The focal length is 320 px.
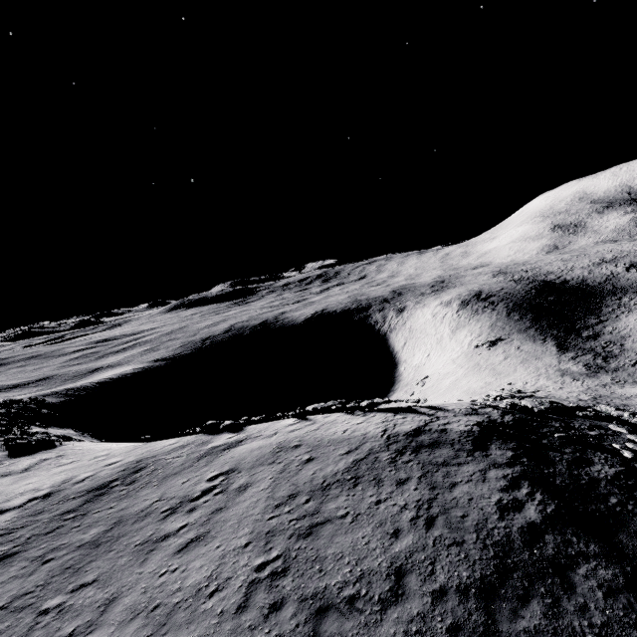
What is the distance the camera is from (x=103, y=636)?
8227 millimetres

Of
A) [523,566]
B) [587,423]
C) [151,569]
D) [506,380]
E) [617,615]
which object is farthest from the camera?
[506,380]

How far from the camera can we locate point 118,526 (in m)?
12.4

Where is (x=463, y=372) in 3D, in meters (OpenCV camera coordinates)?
(25.83, 9.68, 56.81)

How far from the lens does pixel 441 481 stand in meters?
12.1

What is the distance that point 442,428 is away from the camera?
53.5 feet

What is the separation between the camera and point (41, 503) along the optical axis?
1520 cm

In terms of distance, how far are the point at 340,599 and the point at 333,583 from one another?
1.51 ft

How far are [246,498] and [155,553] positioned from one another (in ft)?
10.9

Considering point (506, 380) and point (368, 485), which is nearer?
point (368, 485)

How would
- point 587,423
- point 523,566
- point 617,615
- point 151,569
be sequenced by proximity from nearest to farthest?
point 617,615 → point 523,566 → point 151,569 → point 587,423

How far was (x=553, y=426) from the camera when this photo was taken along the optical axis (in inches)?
686

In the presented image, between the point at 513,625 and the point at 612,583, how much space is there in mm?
3080

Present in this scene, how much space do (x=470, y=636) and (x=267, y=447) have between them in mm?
10991

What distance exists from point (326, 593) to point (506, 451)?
394 inches

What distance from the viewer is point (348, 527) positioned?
34.3ft

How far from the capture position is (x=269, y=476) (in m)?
13.8

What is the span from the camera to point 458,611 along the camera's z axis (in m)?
7.62

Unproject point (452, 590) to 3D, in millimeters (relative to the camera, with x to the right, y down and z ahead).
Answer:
(3402, 6918, 8094)

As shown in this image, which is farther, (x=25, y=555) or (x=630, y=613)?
(x=25, y=555)

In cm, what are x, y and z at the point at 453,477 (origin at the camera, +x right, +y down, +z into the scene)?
(524, 617, 1238)

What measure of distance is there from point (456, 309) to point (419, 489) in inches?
2809

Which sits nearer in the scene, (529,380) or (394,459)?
(394,459)
